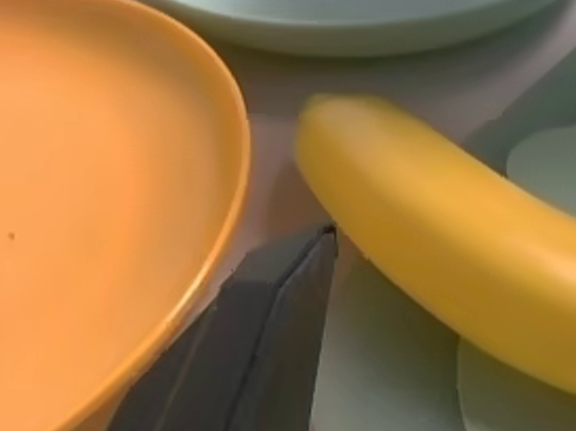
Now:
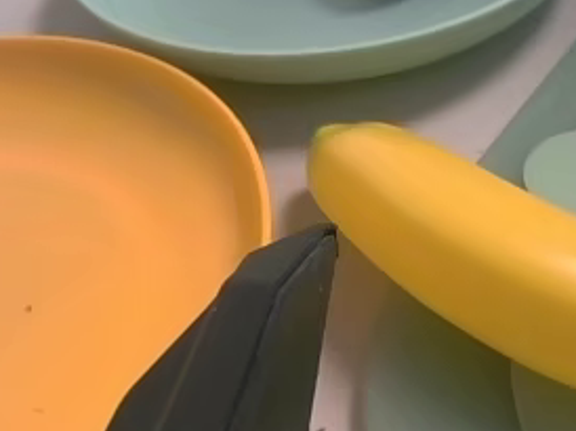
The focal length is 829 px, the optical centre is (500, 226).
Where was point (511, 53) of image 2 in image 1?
[516, 48]
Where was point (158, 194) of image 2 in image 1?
[149, 145]
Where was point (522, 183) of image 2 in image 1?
[503, 171]
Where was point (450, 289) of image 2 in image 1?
[404, 256]
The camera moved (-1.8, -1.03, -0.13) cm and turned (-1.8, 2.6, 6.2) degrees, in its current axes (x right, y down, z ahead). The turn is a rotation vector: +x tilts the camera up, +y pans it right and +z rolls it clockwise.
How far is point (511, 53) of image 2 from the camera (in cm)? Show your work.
Match in image 1: (516, 48)
Lens distortion: small
With the camera's turn undone = (516, 48) rotated by (1.8, -2.6, -6.2) degrees = (458, 22)
Parallax in x = 458 − 511 = -53 px
Pixels from centre = 458 − 500 = -42 px
Depth = (focal length × move right − pixels from centre × move ahead) / parallax = (829 × (-1.8) − (-42) × (-0.13)) / (-53) = (-1492.2 − 5.46) / (-53) = -1497.66 / (-53) = 28.3 cm
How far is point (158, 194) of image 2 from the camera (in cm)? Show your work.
Match in image 1: (149, 145)
Lens distortion: small
With the camera's turn undone = (149, 145) rotated by (1.8, -2.6, -6.2) degrees = (94, 158)
Parallax in x = 94 − 158 = -64 px
Pixels from centre = 94 − 500 = -406 px
Depth = (focal length × move right − pixels from centre × move ahead) / parallax = (829 × (-1.8) − (-406) × (-0.13)) / (-64) = (-1492.2 − 52.78) / (-64) = -1544.98 / (-64) = 24.1 cm
